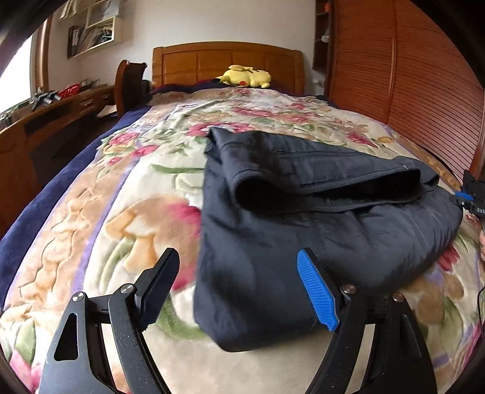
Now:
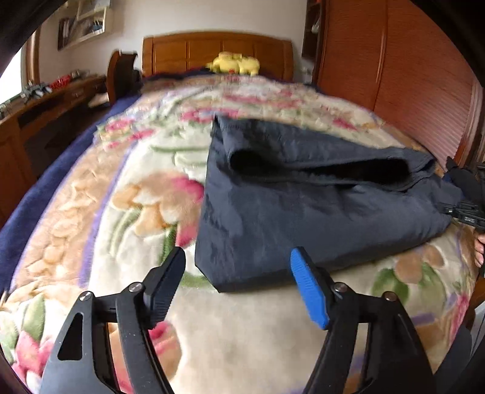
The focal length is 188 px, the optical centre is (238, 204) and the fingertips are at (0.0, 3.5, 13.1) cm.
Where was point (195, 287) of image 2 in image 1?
[190, 339]
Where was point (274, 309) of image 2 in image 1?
[278, 368]
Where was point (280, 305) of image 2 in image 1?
[285, 364]
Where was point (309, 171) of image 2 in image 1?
[324, 196]
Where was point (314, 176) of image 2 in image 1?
[330, 201]
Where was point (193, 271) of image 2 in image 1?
[187, 319]
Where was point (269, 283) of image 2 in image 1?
[274, 338]
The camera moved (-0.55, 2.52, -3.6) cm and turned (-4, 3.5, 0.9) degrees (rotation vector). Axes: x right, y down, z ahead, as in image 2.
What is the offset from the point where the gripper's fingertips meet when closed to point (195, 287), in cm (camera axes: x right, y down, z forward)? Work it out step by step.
Match in image 1: (190, 339)
Lens distortion: too large to triangulate
Depth by eye: about 15.9 cm
Right of the camera: about -4.0 cm
Down from the camera: about 7.7 cm
Offset = (right, down, depth) - fingertips = (-4.0, 7.7, 15.9) - (0.0, 3.5, 13.1) = (-4.0, 4.2, 2.8) cm
Between the fingers? no
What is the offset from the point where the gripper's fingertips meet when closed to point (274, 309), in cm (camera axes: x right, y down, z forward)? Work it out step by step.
Match in image 1: (278, 368)
Lens distortion: too large to triangulate
Depth by eye: about 14.4 cm
Right of the camera: about 3.1 cm
Down from the camera: about 9.2 cm
Offset = (right, down, depth) - fingertips = (3.1, 9.2, 14.4) - (0.0, 3.5, 13.1) = (3.1, 5.7, 1.3) cm
Between the fingers? no
